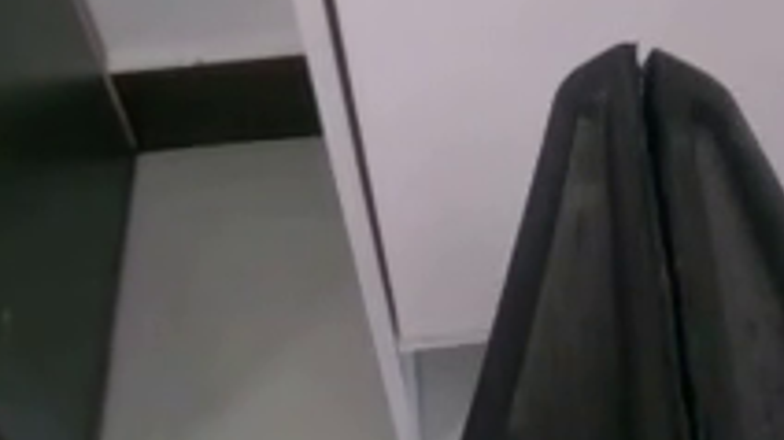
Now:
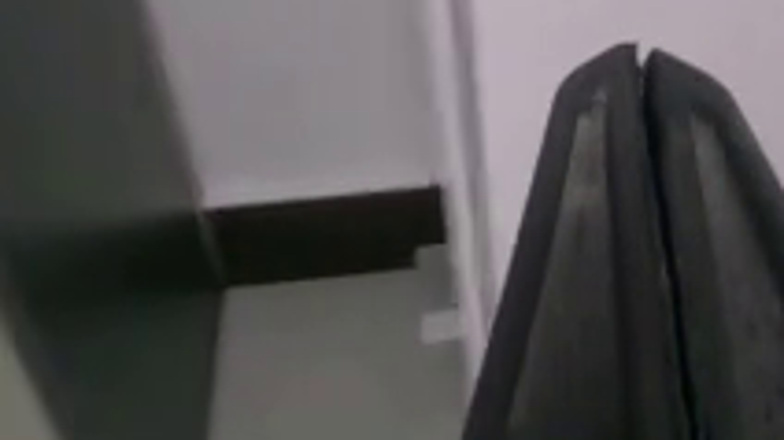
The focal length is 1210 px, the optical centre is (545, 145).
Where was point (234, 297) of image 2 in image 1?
[147, 163]
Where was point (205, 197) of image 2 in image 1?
[109, 61]
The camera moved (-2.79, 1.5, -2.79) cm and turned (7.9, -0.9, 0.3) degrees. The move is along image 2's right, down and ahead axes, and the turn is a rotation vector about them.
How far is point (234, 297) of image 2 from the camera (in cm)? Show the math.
Match in image 1: (147, 163)
Lens distortion: small
Without the rotation = (147, 163) rotated by (-7.9, 0.9, -0.3) degrees = (164, 333)
Parallax in x = 164 - 234 = -70 px
Pixels from centre = 164 - 545 = -381 px
Depth = (focal length * move right - pixels from centre * move ahead) / parallax = (1210 * (-2.79) - (-381) * (-2.79)) / (-70) = (-3375.9 - 1062.99) / (-70) = -4438.89 / (-70) = 63.4 cm
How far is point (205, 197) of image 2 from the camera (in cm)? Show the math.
Match in image 1: (109, 61)
Lens distortion: small
Without the rotation = (109, 61) rotated by (-7.9, 0.9, -0.3) degrees = (130, 230)
Parallax in x = 130 - 205 = -75 px
Pixels from centre = 130 - 545 = -415 px
Depth = (focal length * move right - pixels from centre * move ahead) / parallax = (1210 * (-2.79) - (-415) * (-2.79)) / (-75) = (-3375.9 - 1157.85) / (-75) = -4533.75 / (-75) = 60.5 cm
